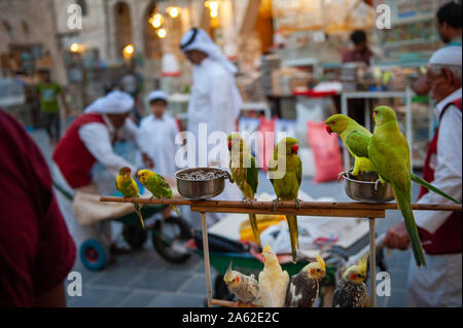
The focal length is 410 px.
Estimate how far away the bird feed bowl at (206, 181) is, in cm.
115.9
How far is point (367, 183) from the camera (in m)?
1.040
